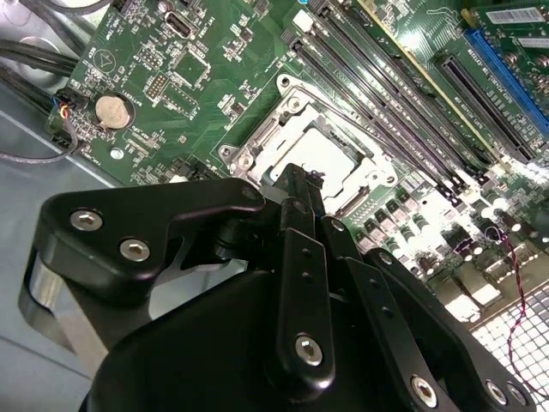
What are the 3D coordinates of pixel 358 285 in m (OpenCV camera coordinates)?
(0.023, 0.022, 0.092)

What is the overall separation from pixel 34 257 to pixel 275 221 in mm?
69

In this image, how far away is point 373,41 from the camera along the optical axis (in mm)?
183

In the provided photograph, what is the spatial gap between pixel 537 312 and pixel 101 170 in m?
0.302

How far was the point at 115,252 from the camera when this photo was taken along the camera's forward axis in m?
0.070

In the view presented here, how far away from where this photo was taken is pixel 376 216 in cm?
24.1

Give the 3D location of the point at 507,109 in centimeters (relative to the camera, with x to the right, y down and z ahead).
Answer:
(14.4, -5.8, 20.7)

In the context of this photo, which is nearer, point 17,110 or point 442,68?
point 442,68

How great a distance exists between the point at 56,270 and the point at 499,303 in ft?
0.892

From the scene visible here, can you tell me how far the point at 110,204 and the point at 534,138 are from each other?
24.8 centimetres

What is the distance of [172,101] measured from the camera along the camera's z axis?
0.204 metres

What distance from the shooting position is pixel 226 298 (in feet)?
0.254

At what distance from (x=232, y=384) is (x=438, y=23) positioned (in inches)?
8.10

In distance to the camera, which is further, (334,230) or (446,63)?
(446,63)

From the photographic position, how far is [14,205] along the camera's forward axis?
0.533 feet

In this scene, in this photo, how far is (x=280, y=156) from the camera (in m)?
0.212

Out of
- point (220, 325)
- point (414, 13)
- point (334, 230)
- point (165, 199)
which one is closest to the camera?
point (220, 325)

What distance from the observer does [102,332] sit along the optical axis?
0.065 meters

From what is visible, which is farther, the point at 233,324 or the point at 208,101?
the point at 208,101

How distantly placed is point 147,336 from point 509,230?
0.266 meters

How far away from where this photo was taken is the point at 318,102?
7.95 inches

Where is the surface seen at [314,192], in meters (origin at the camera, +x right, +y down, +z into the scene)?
(0.019, -0.005, 0.155)

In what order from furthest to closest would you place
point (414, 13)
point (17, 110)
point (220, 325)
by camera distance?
point (17, 110), point (414, 13), point (220, 325)
